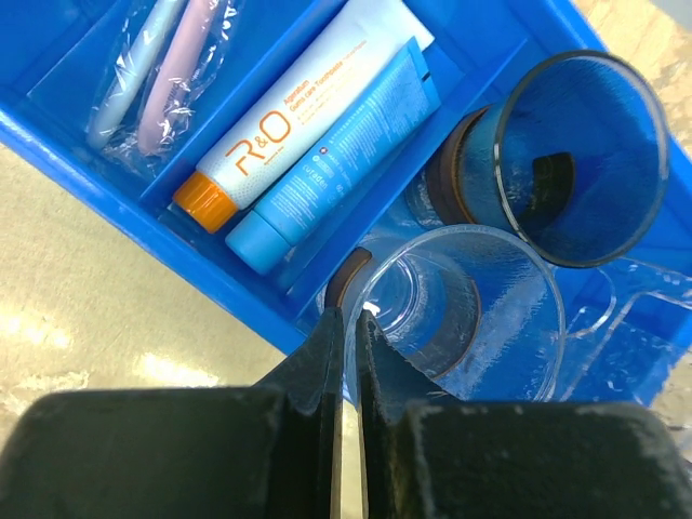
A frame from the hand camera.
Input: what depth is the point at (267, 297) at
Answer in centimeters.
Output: 22 cm
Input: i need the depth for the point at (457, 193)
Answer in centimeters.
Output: 19 cm
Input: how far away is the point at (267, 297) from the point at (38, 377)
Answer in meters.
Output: 0.13 m
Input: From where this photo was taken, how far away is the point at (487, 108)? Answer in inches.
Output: 7 in
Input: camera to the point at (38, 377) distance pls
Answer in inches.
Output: 9 in
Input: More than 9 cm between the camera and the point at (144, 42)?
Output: yes
